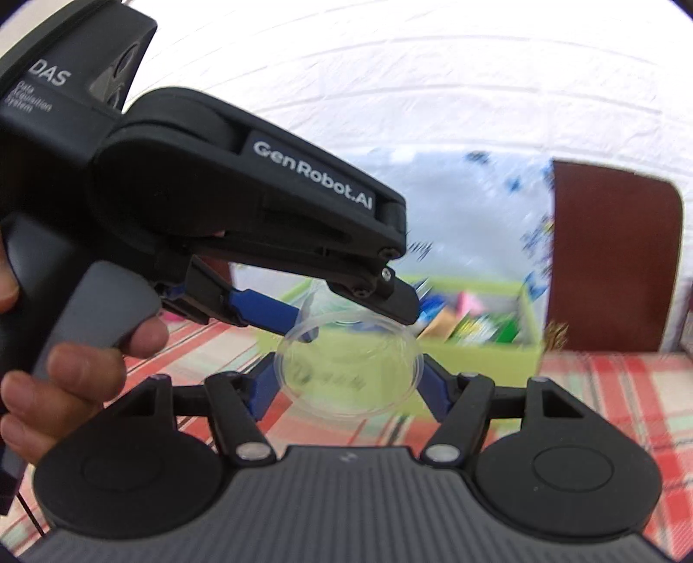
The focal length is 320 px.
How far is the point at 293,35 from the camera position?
1.248ft

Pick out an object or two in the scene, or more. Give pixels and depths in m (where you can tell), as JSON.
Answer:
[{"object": "jar", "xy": [346, 372]}, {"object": "green box", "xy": [476, 359], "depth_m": 0.222}]

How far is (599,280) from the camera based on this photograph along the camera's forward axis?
0.997 feet

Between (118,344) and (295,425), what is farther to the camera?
(295,425)

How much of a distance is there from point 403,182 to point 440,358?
0.222 meters

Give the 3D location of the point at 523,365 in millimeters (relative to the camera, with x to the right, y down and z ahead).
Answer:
(132, 64, 209)

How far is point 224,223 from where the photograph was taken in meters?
0.074

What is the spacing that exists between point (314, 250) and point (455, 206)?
30.5cm

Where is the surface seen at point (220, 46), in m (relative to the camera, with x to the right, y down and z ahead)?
(-0.225, -0.413, 0.428)

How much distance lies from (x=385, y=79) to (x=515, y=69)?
17.0 cm

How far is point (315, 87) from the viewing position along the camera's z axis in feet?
1.300

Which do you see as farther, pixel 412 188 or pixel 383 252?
pixel 412 188

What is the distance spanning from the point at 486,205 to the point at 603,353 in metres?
0.257

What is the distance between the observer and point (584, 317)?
1.057 feet

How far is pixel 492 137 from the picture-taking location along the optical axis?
0.335 meters

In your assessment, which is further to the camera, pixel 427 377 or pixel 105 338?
pixel 427 377

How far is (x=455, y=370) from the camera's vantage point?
230 millimetres

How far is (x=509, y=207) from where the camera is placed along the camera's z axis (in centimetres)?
32.9
